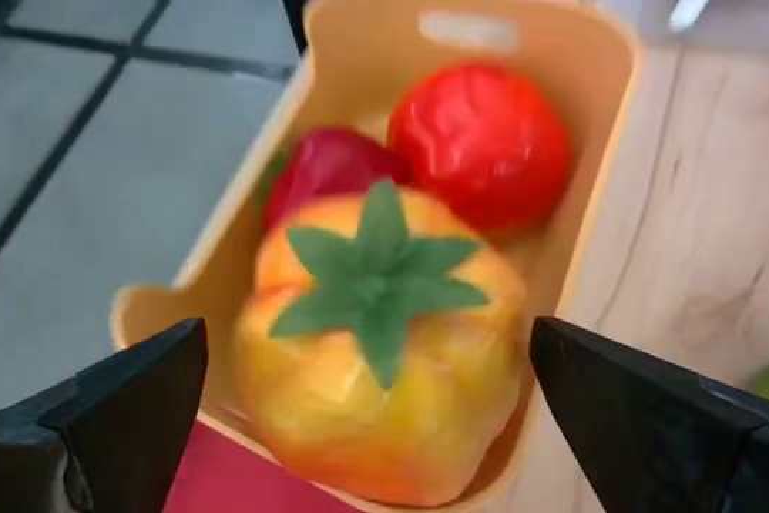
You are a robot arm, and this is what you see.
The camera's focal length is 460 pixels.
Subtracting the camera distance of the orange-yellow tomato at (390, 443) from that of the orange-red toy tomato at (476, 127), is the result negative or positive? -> Positive
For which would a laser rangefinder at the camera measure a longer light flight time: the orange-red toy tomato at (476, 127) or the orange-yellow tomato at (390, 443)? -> The orange-red toy tomato
